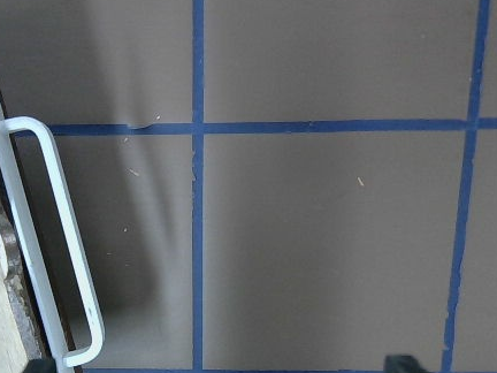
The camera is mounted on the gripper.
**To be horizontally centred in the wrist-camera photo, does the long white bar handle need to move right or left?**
right

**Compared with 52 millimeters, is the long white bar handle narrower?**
Yes.

